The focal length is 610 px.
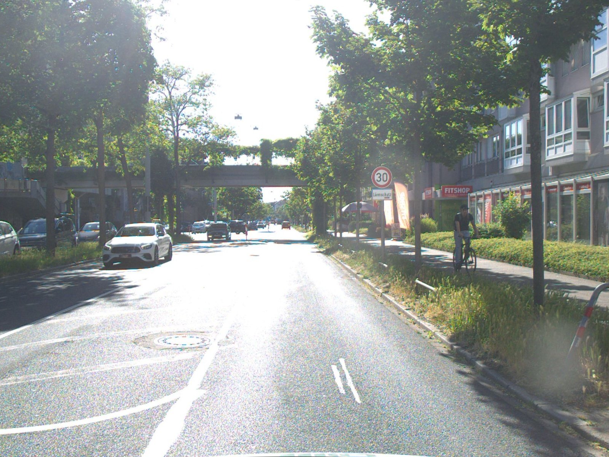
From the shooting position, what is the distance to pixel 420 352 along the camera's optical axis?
7762 millimetres

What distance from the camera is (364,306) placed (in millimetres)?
11986

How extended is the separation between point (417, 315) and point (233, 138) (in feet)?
136

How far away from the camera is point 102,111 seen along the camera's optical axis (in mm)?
25727

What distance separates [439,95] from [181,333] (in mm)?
8999

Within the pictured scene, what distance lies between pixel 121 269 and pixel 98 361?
14555 mm

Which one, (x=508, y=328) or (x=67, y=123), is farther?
(x=67, y=123)

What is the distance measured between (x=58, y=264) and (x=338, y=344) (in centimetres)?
1630

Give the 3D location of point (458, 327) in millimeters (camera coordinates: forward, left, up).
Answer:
(8684, -2168, -1329)

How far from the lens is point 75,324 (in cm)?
915

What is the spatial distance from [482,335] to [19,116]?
65.4 feet

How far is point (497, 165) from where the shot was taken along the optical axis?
38034mm

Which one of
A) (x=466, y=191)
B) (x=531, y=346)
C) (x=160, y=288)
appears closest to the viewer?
(x=531, y=346)

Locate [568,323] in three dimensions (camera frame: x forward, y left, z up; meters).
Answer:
(7.03, -3.00, -1.03)

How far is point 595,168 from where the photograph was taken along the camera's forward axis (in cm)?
2587

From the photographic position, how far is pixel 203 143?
156 ft

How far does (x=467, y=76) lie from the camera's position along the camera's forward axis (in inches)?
515

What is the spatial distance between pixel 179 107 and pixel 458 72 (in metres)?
38.4

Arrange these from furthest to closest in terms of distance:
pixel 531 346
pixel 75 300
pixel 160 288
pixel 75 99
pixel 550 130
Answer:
pixel 75 99 → pixel 160 288 → pixel 75 300 → pixel 550 130 → pixel 531 346

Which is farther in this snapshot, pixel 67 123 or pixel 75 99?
pixel 67 123

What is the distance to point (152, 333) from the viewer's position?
8.47 metres

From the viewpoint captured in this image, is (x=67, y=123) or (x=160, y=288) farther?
(x=67, y=123)

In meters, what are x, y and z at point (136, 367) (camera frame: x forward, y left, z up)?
(6.50, 1.78, -1.41)
